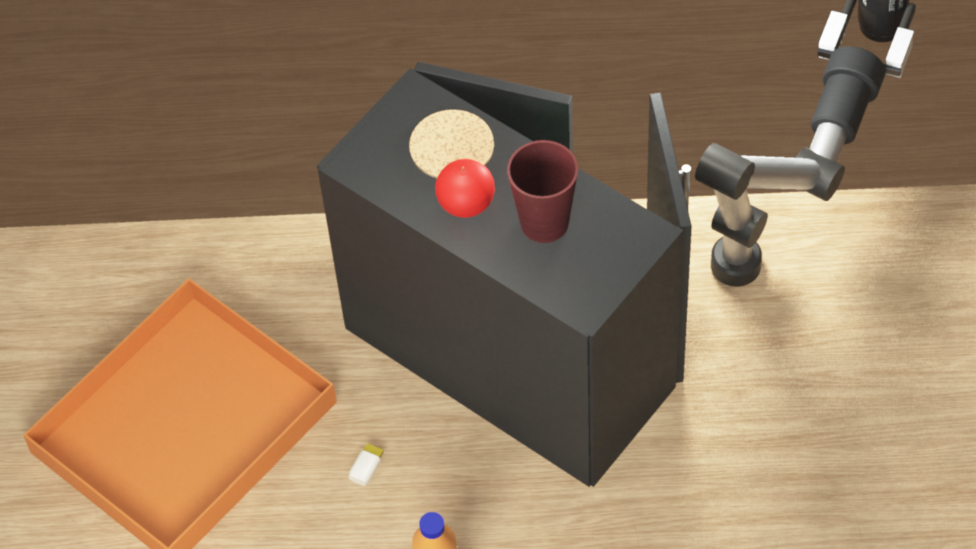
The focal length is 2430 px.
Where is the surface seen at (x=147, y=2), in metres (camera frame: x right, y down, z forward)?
(-0.671, -0.536, 4.792)

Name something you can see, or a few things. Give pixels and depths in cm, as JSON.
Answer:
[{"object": "jar", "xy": [881, 18], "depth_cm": 328.6}, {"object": "plug", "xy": [366, 464], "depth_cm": 312.8}]

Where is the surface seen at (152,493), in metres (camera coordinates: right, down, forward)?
(-0.433, 0.283, 3.134)

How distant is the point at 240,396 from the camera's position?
320.6 cm

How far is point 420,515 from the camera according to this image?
10.187 ft

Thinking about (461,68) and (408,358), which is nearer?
(408,358)

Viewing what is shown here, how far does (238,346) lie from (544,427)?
0.452 metres

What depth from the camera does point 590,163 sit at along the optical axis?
4539mm

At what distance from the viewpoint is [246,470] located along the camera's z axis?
309.6 cm

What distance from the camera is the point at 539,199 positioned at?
277.9 centimetres

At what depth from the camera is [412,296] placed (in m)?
3.041

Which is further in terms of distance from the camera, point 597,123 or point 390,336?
point 597,123

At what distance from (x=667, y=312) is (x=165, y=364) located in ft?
2.296

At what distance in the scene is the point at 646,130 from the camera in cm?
457.4

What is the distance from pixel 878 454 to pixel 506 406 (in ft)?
1.582

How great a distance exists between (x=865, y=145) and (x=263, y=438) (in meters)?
1.750

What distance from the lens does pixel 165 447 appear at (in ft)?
10.399
